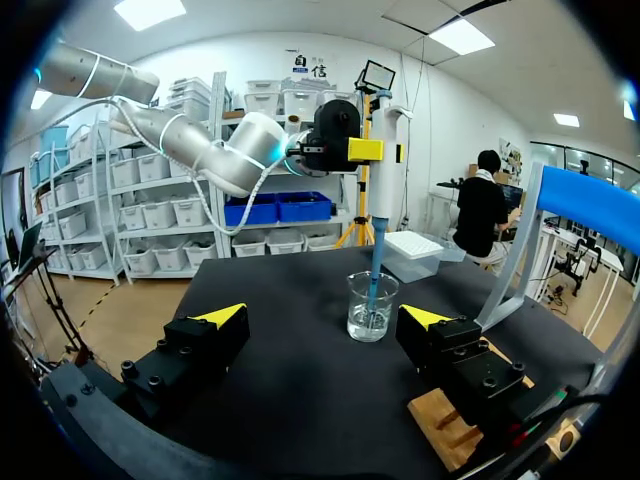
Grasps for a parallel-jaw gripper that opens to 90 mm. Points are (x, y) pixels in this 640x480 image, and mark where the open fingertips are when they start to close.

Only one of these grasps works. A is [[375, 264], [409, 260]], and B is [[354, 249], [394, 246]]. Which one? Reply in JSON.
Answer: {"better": "B", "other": "finger_hits_object"}

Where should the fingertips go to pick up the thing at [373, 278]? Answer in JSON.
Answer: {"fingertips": [[360, 247], [389, 250]]}

